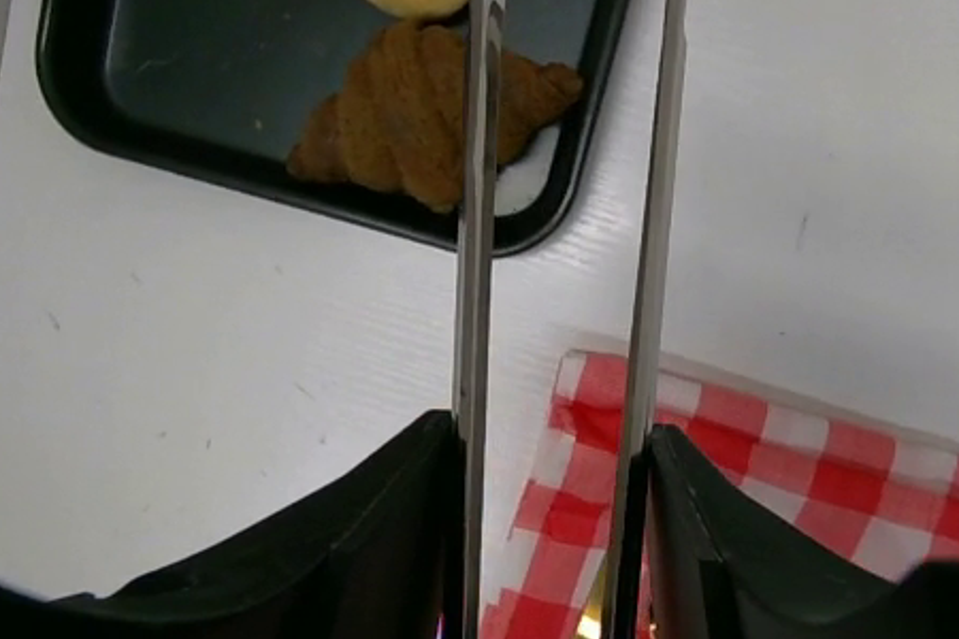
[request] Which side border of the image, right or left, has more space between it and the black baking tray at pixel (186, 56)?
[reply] Right
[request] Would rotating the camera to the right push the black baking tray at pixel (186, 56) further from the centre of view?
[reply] Yes
